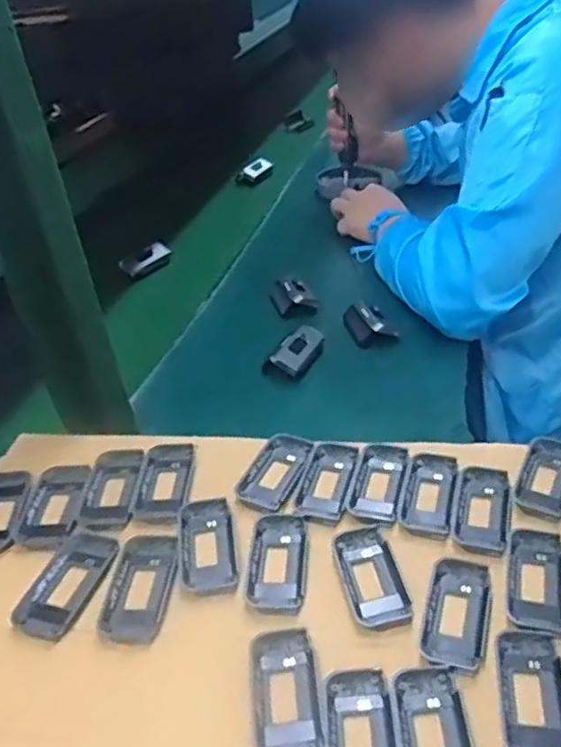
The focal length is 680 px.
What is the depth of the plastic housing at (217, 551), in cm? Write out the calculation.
Opposite edges: (202, 500), (211, 595)
True size: about 6.5 cm
Apparent size = sqrt((211 - 202)^2 + (595 - 500)^2) = 95 px
Distance from the camera = focal length * true size / apparent size = 680 * 6.5 / 95 = 46.5 cm
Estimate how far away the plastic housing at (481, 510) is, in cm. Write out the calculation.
Opposite edges: (485, 468), (476, 553)
True size: about 6.1 cm
Apparent size = sqrt((485 - 476)^2 + (553 - 468)^2) = 85 px
Distance from the camera = focal length * true size / apparent size = 680 * 6.1 / 85 = 48.8 cm
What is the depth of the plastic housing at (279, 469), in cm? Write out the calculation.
Opposite edges: (301, 438), (252, 509)
True size: about 6.6 cm
Apparent size = sqrt((301 - 252)^2 + (509 - 438)^2) = 86 px
Distance from the camera = focal length * true size / apparent size = 680 * 6.6 / 86 = 52.2 cm
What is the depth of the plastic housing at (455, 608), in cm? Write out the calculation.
Opposite edges: (467, 561), (450, 668)
True size: about 6.7 cm
Apparent size = sqrt((467 - 450)^2 + (668 - 561)^2) = 108 px
Distance from the camera = focal length * true size / apparent size = 680 * 6.7 / 108 = 42.2 cm
